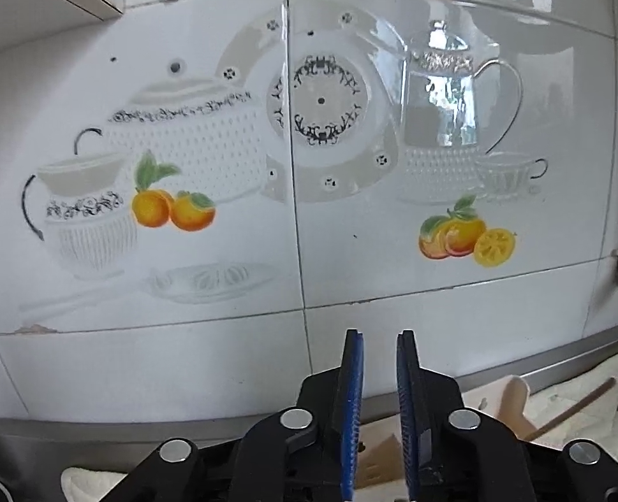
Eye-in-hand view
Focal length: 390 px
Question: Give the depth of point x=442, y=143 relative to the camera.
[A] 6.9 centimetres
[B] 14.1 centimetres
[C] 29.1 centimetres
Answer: C

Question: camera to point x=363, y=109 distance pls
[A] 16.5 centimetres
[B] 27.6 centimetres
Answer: B

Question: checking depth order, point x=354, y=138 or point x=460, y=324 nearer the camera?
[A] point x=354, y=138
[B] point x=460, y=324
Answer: A

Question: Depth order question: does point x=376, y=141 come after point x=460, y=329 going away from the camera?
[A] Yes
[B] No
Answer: B

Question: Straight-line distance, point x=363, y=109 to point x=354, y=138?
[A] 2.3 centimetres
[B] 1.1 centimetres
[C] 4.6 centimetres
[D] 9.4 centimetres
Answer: A

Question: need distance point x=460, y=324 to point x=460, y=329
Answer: 0.6 centimetres

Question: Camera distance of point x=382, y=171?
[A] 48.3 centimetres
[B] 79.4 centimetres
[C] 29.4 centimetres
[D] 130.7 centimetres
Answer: C

